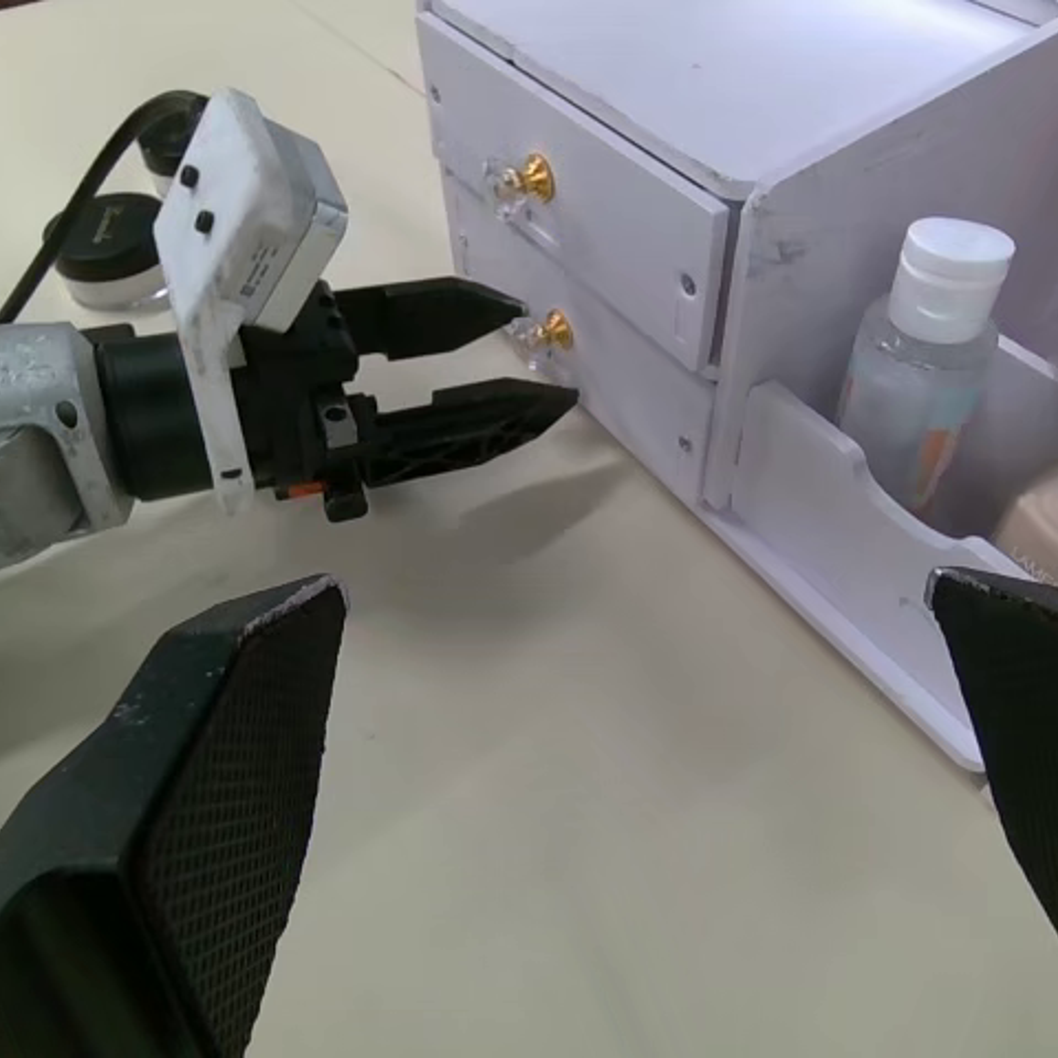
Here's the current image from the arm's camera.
If the camera faces along -z, as in OpenGL, which would have the larger z coordinate, the compact located at [106, 263] or the white bottle cap located at [953, 265]? Return JSON.
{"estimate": "the white bottle cap"}
When painting this scene from back to front, would the compact located at [106, 263] be painted before the white bottle cap located at [953, 265]? Return JSON.
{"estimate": "yes"}
From the camera's view, is the claim 'the compact located at [106, 263] is not left of the white bottle cap located at [953, 265]' mistaken? Return JSON.
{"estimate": "yes"}
Someone named the side of the white bottle cap located at [953, 265] that the compact located at [106, 263] is on and got it wrong. Which side did they name, left or right? Return JSON.
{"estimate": "right"}
